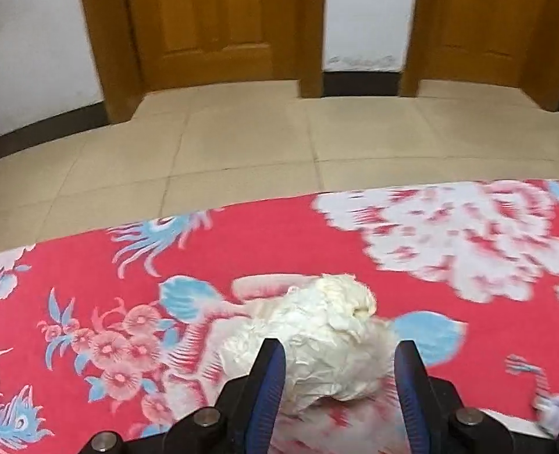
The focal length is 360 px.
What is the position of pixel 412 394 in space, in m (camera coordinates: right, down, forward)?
(0.034, 0.044, 0.082)

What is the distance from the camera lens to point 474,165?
1146 mm

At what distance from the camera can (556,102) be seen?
1450mm

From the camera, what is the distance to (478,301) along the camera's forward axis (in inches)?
6.80

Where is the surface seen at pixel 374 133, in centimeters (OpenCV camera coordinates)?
(34.9, -36.1, 129.4)

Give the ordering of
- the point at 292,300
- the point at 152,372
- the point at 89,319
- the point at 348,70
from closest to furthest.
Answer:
the point at 292,300, the point at 152,372, the point at 89,319, the point at 348,70

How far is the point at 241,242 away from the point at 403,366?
0.456 feet

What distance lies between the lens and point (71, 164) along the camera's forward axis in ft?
4.431

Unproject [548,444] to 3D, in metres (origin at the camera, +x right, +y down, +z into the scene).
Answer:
(0.061, 0.051, 0.054)

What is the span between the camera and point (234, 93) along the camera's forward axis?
1583 millimetres

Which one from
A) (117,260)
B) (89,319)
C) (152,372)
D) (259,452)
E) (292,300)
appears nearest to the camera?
(259,452)

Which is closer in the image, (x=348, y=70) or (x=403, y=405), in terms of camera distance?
(x=403, y=405)

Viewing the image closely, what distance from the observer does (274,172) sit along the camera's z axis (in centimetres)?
116.6

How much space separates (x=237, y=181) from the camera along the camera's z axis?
3.758 ft

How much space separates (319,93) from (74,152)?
1.135 m

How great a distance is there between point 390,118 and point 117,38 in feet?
4.203

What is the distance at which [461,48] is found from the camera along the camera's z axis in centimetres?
151.8

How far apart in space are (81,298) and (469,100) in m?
1.802

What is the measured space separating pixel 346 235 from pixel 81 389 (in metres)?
0.179

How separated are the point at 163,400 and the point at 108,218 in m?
1.077

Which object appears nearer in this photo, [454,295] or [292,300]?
[292,300]

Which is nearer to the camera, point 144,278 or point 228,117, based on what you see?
point 144,278

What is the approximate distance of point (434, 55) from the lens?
1.552 meters
